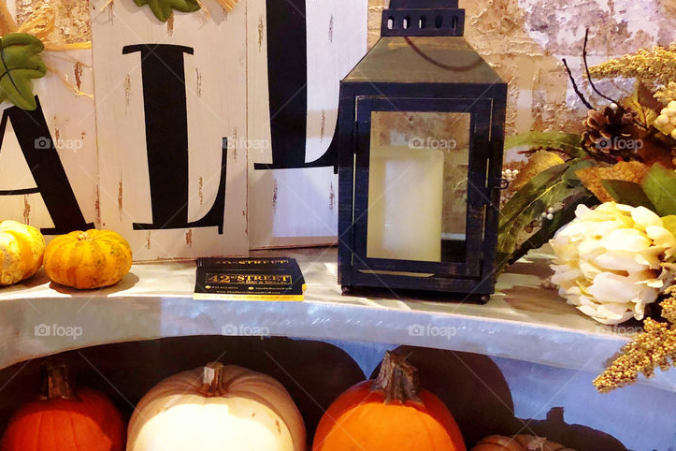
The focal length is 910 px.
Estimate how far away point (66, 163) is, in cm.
85.3
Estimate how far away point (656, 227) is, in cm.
68.5
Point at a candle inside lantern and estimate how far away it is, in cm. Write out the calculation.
Pixel: (405, 203)
Endpoints: (404, 147), (406, 258)
Span in pixels = sqrt((406 - 404)^2 + (258 - 147)^2) = 111 px
Real span: about 9.1 cm
Distance from the camera = focal length * real span / span in pixels = 910 * 9.1 / 111 = 74.6 cm
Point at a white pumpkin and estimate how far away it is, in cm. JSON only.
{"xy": [215, 446], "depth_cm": 79.4}
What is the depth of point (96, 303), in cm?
77.8
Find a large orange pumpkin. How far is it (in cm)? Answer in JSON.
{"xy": [64, 449], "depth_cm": 83.4}
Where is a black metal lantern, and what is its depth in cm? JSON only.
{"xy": [420, 154], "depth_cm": 73.3}
